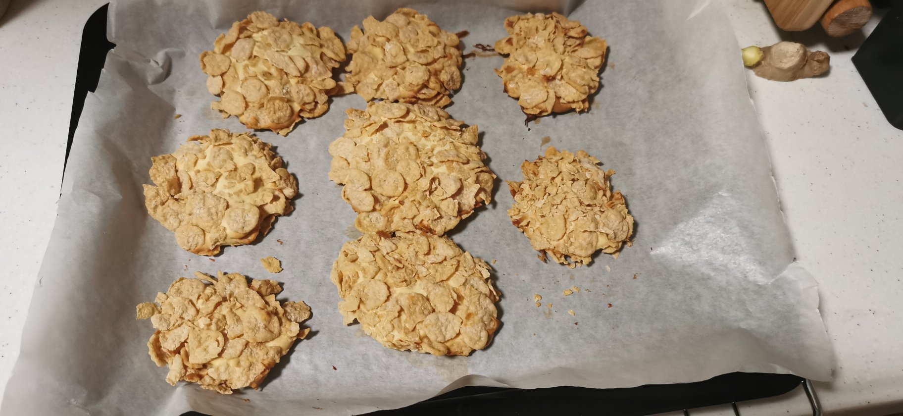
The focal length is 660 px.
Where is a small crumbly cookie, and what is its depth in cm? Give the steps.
Pixel: (221, 329)
Edge pixels: (151, 337), (308, 329)
Size in pixels = sqrt((308 - 151)**2 + (337 - 329)**2) = 157 px
Actual size ~ 8.8 cm
Depth = focal length * actual size / size in pixels = 660 * 8.8 / 157 = 37.0 cm
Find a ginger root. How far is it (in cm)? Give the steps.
Pixel: (785, 61)
Edge pixels: (743, 59), (830, 63)
Size in pixels = sqrt((830 - 743)**2 + (63 - 59)**2) = 87 px
Actual size ~ 5.8 cm
Depth = focal length * actual size / size in pixels = 660 * 5.8 / 87 = 44.0 cm
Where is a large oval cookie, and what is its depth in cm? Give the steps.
Pixel: (417, 292)
Edge pixels: (334, 265), (497, 321)
Size in pixels = sqrt((497 - 334)**2 + (321 - 265)**2) = 172 px
Actual size ~ 9.9 cm
Depth = focal length * actual size / size in pixels = 660 * 9.9 / 172 = 38.0 cm
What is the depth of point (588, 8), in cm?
46.6
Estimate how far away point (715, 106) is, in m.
0.403
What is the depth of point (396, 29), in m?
0.444
